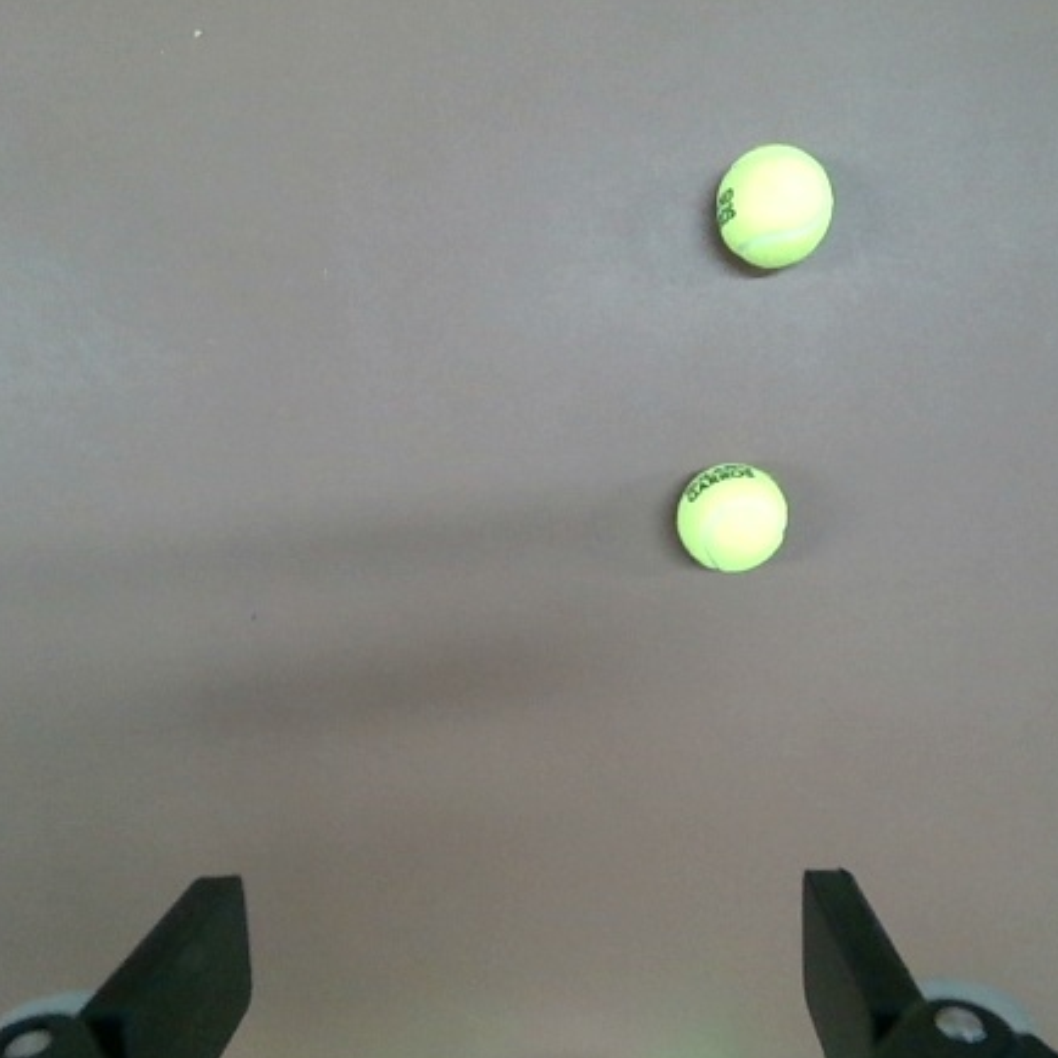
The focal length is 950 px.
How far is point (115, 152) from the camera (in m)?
0.589
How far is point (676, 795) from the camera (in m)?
0.665
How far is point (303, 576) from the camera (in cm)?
64.1
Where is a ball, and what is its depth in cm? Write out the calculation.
Location: (773, 193)
Endpoints: (740, 257), (809, 153)
Apparent size = √((809 - 740)² + (257 - 153)²) = 125 px
Real size ≈ 6.8 cm
Depth = focal length × real size / apparent size = 950 × 6.8 / 125 = 51.7 cm
